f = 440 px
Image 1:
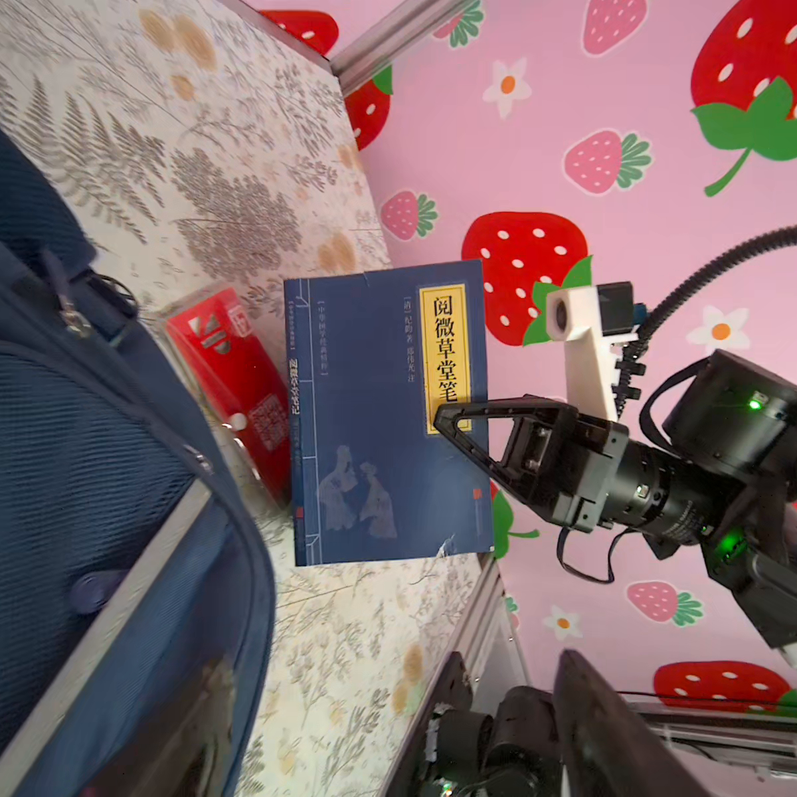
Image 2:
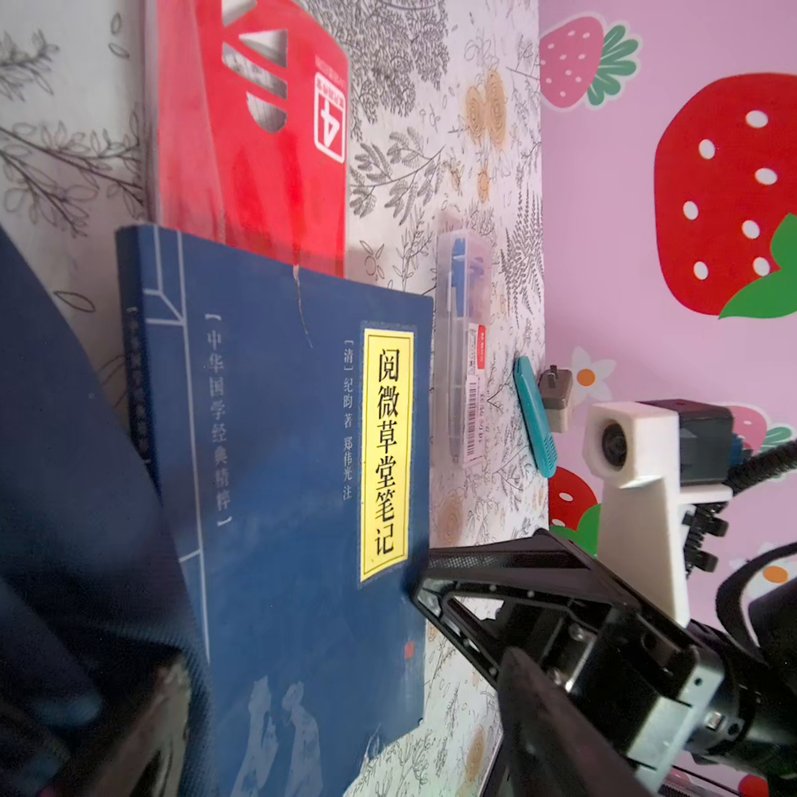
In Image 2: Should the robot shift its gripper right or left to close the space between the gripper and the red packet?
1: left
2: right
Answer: 1
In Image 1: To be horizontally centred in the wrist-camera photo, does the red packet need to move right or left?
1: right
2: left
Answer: 1
